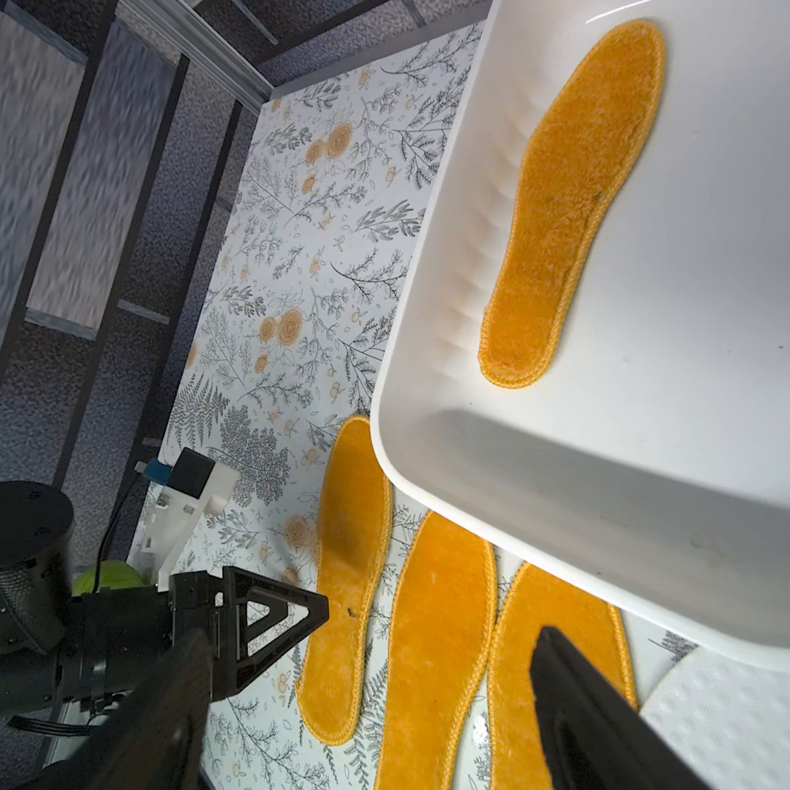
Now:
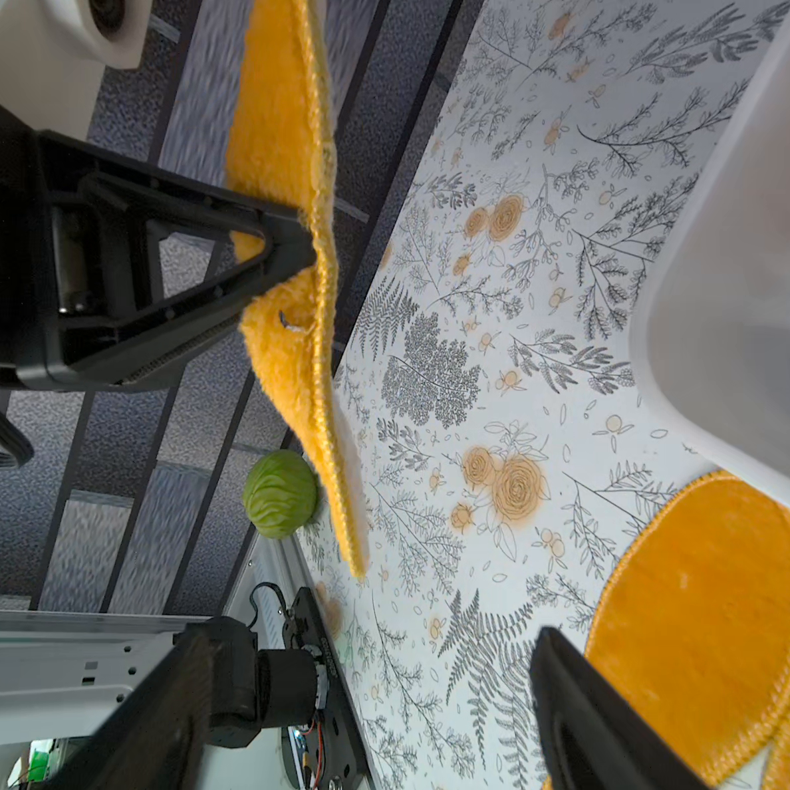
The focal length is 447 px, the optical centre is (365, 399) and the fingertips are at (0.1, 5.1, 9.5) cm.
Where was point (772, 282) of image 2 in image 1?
[443, 381]
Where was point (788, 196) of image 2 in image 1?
[440, 330]
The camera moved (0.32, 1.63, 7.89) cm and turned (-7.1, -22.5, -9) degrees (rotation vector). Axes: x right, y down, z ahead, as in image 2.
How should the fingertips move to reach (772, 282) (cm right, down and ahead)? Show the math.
Same point in image 1: (443, 381)
Lens distortion: small
Corrected for the turn = (443, 381) rotated by (7.1, 22.5, 9) degrees = (658, 347)
Shift in x = 658 − 772 = -114 px
Pixels from centre = 658 − 365 = 293 px
Depth = (focal length × move right − pixels from centre × move ahead) / shift = (447 × 0.32 − 293 × 7.89) / (-114) = (143.04 − 2311.77) / (-114) = -2168.73 / (-114) = 19.0 cm
Right of the camera ≈ 17.3 cm
Down from the camera ≈ -4.7 cm
Offset = (right, down, depth) − fingertips = (17.3, -4.7, 19.0) − (0.1, 5.1, 9.5) = (17.2, -9.8, 9.5) cm
Between the fingers? no
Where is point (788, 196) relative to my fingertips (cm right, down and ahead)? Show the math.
Same point in image 1: (440, 330)
Lens distortion: small
Corrected for the turn = (440, 330) rotated by (7.1, 22.5, 9) degrees = (667, 285)
Shift in x = 667 − 788 = -121 px
Pixels from centre = 667 − 365 = 302 px
Depth = (focal length × move right − pixels from centre × move ahead) / shift = (447 × 0.32 − 302 × 7.89) / (-121) = (143.04 − 2382.78) / (-121) = -2239.74 / (-121) = 18.5 cm
Right of the camera ≈ 17.5 cm
Down from the camera ≈ -7.9 cm
Offset = (right, down, depth) − fingertips = (17.5, -7.9, 18.5) − (0.1, 5.1, 9.5) = (17.4, -13.0, 9.0) cm
Between the fingers? no
